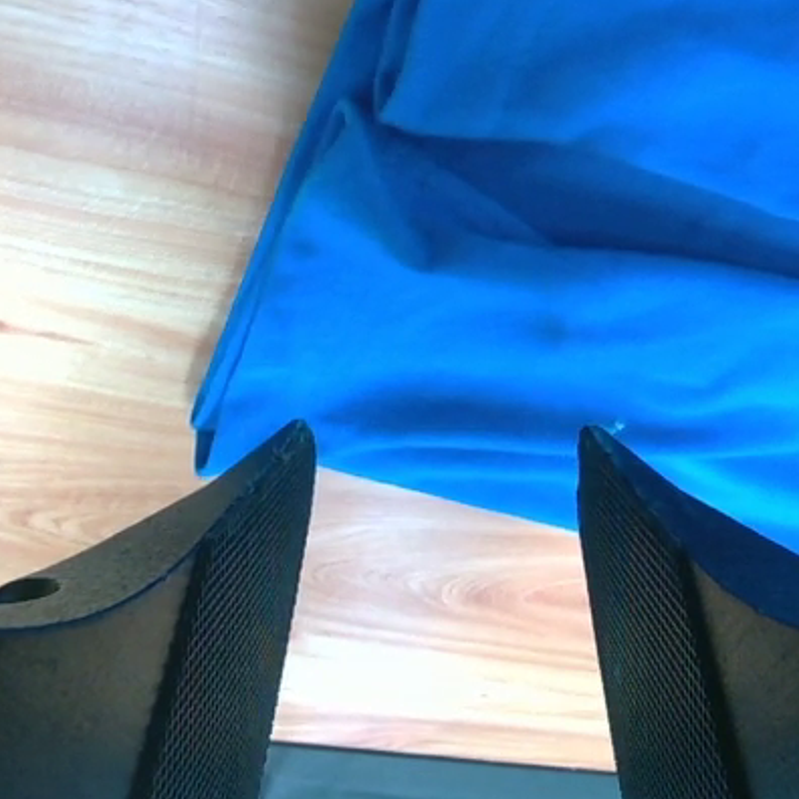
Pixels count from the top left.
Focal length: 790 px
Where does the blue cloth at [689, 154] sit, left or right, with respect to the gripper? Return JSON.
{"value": "right"}
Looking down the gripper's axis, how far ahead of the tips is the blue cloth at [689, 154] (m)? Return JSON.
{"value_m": 0.034}
